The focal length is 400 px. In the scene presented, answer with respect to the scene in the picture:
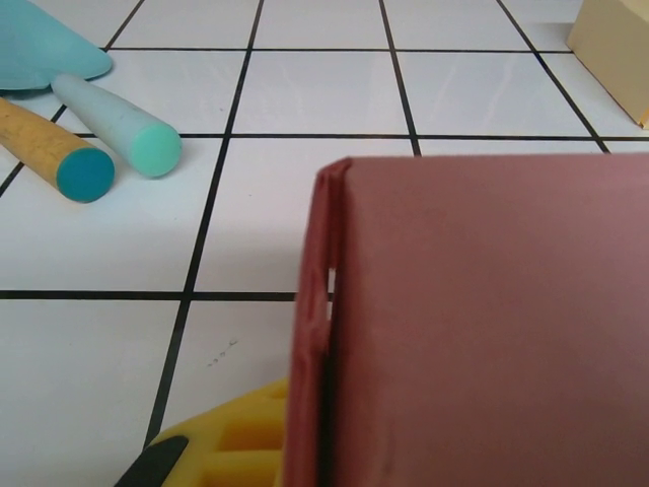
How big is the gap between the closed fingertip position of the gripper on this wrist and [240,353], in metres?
0.052

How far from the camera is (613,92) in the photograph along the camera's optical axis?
24.0cm

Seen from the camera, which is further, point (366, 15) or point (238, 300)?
point (366, 15)

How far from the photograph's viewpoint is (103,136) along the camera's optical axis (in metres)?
0.185

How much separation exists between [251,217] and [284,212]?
0.014 meters

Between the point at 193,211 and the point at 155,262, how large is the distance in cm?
3.0

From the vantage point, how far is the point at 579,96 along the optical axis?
241mm

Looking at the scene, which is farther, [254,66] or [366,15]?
[366,15]

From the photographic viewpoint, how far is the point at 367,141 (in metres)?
0.212

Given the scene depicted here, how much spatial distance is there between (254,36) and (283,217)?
0.605ft

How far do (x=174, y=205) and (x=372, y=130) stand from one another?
111 mm

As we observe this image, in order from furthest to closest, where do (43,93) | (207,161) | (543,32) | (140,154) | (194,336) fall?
(543,32)
(43,93)
(207,161)
(140,154)
(194,336)

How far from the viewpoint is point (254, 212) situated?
0.179 meters

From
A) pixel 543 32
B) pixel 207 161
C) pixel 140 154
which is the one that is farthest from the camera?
pixel 543 32

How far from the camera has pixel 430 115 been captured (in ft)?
0.747

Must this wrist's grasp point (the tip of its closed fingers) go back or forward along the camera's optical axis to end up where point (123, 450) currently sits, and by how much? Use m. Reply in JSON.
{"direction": "forward", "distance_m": 0.023}

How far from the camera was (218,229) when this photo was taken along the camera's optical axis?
0.172 m

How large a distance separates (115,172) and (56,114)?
2.81 inches

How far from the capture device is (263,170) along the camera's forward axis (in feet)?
0.644

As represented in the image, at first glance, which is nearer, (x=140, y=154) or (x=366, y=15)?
(x=140, y=154)

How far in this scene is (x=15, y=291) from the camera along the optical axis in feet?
0.497

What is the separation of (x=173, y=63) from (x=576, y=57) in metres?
0.274

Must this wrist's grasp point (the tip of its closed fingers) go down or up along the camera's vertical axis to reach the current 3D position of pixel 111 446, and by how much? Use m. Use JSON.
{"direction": "down", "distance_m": 0.025}

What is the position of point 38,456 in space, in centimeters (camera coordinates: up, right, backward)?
(-6.1, -8.3, -11.6)

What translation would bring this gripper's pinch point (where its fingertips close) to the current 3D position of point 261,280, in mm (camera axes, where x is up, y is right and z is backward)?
(21, -25, -62)

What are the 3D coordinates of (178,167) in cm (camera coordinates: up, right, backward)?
(3.8, -7.1, -19.7)

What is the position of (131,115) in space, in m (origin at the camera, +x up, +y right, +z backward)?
(0.059, -0.086, -0.179)
